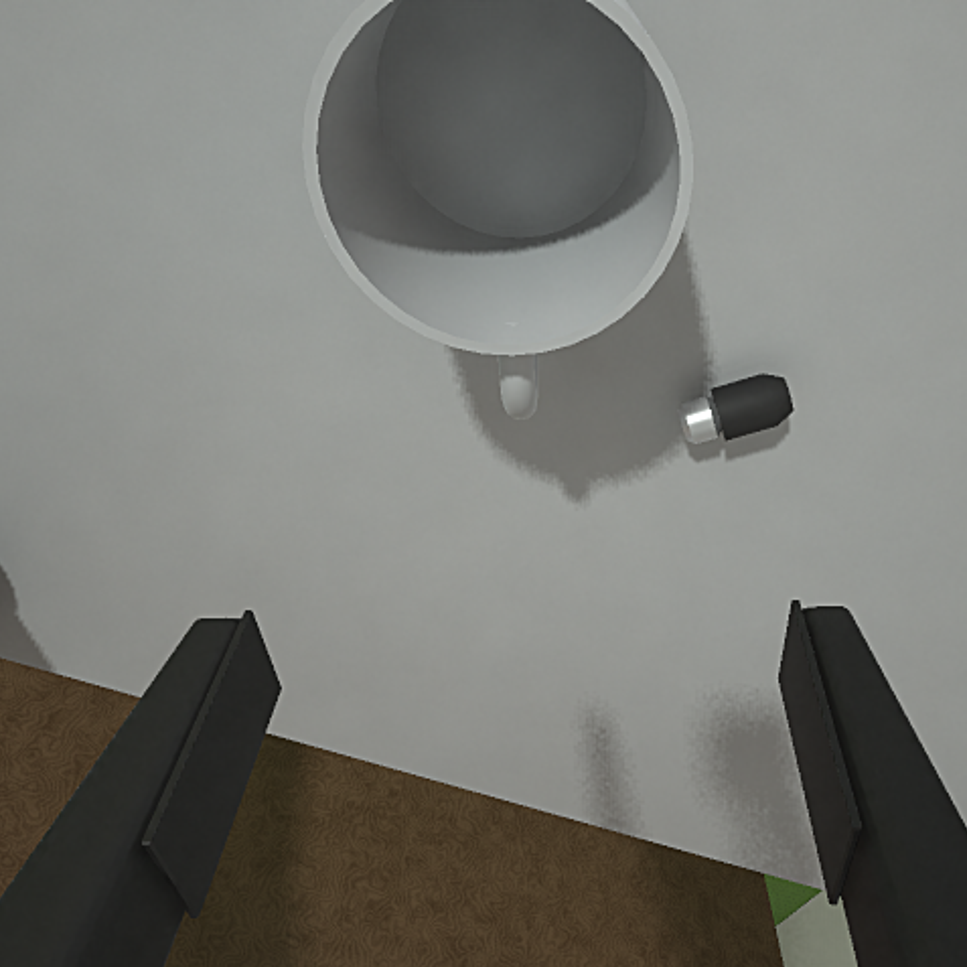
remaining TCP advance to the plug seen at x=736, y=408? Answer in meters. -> 0.184 m
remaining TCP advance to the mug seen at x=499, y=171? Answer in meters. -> 0.198 m
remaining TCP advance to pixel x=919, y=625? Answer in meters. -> 0.203 m
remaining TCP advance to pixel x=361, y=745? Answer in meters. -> 0.190 m
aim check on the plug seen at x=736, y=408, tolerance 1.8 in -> Nope
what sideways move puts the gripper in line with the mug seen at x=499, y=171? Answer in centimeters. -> 2.0 cm left
